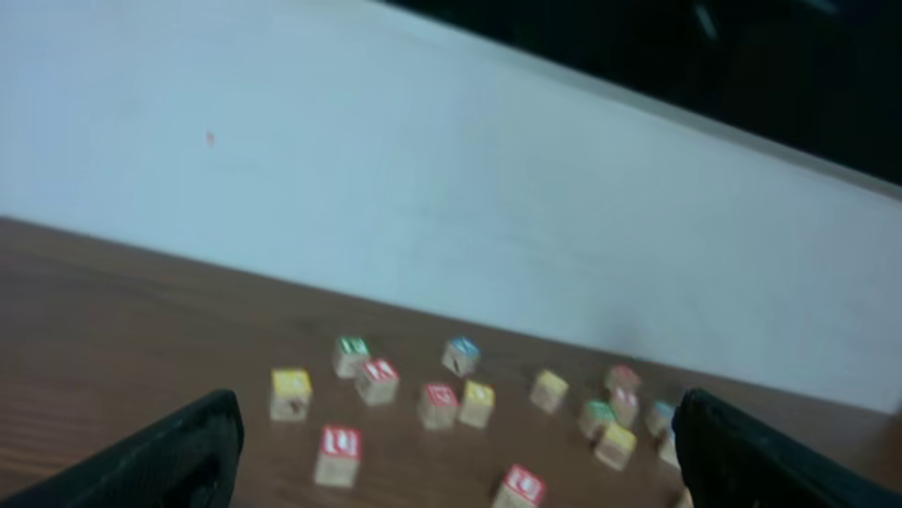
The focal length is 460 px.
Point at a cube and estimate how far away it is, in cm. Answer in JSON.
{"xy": [377, 376], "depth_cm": 45.5}
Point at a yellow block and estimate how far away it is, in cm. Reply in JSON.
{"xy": [289, 380], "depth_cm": 41.0}
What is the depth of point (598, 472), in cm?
47.0
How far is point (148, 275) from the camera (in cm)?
54.4
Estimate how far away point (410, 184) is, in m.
0.605
